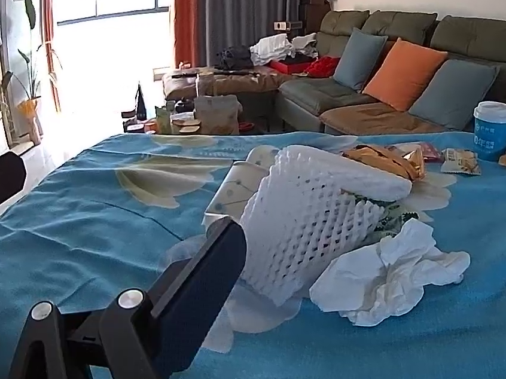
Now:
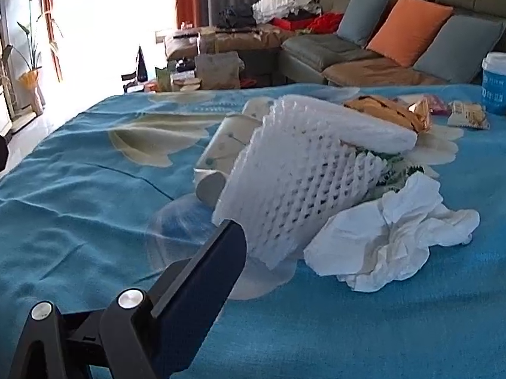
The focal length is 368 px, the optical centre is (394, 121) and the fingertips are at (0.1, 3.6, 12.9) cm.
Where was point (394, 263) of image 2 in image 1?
[391, 300]
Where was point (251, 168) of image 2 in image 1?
[260, 214]
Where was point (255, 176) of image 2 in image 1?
[263, 222]
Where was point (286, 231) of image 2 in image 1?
[292, 271]
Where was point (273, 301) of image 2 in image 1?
[280, 335]
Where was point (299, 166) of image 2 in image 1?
[303, 213]
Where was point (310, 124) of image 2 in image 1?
[313, 174]
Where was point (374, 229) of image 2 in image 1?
[372, 270]
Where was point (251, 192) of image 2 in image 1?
[260, 236]
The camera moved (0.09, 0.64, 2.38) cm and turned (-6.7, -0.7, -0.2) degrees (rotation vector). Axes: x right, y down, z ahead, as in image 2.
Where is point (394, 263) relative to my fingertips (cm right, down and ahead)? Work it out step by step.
Match in image 1: (391, 300)
Lens distortion: too large to triangulate
Depth ≈ 22.0 cm
Right of the camera ≈ 0.0 cm
Down from the camera ≈ 9.0 cm
From the fingertips = (right, down, depth) - fingertips = (0.0, 9.0, 22.0) - (0.1, 3.6, 12.9) = (-0.1, 5.4, 9.1) cm
Would closing now pinch that exact spot? no
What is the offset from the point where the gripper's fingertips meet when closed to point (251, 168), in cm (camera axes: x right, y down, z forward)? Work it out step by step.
Match in image 1: (260, 214)
Lens distortion: too large to triangulate
Depth ≈ 23.7 cm
Right of the camera ≈ -9.8 cm
Down from the camera ≈ 3.3 cm
From the fingertips = (right, down, depth) - fingertips = (-9.8, 3.3, 23.7) - (0.1, 3.6, 12.9) = (-9.9, -0.3, 10.8) cm
Would closing now pinch that exact spot? no
